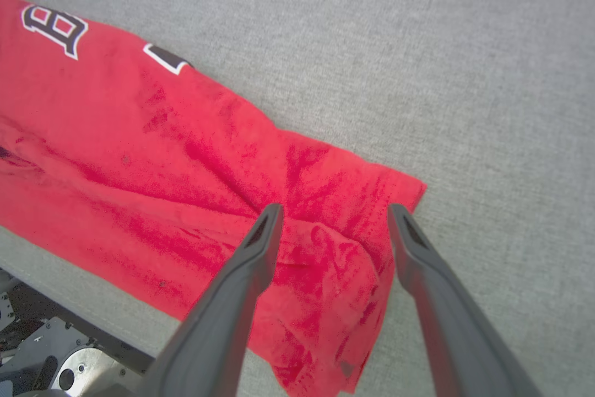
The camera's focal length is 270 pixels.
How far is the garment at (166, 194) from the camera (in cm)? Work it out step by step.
Actual size: about 12.9 cm
Edges: (119, 288), (222, 85)
Size in pixels = sqrt((222 - 119)^2 + (288 - 85)^2) = 228 px
Depth = focal length * actual size / size in pixels = 270 * 12.9 / 228 = 15.3 cm
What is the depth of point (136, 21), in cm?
18.1
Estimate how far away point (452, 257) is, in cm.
14.0
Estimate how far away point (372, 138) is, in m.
0.152
